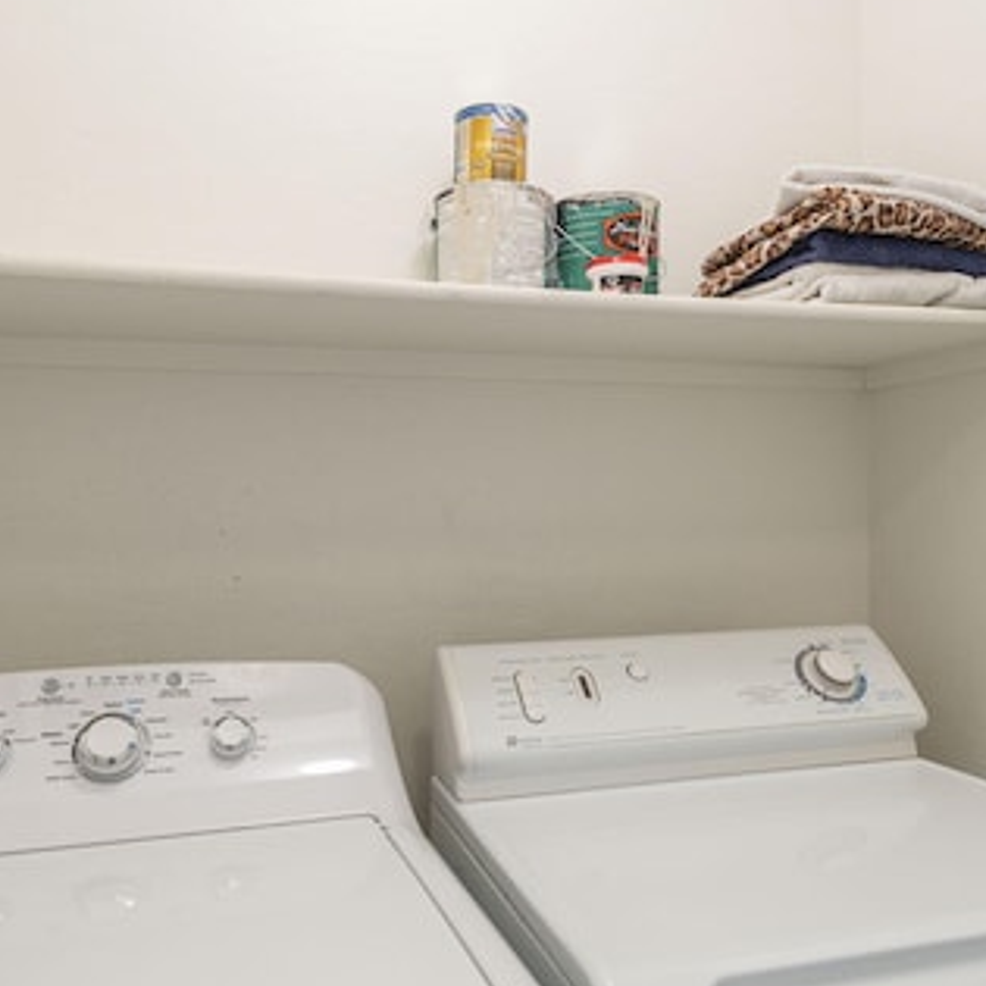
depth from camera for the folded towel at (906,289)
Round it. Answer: ~4 ft.
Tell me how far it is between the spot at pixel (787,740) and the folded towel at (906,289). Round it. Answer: ~2 ft.
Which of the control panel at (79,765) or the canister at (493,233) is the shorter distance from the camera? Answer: The control panel.
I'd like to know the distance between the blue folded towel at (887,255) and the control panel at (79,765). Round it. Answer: ~4 ft.
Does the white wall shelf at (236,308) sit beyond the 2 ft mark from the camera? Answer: Yes.
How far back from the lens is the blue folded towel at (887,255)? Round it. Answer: ~4 ft.
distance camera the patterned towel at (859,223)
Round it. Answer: ~4 ft.
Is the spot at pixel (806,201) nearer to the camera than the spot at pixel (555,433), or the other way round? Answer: The spot at pixel (806,201).
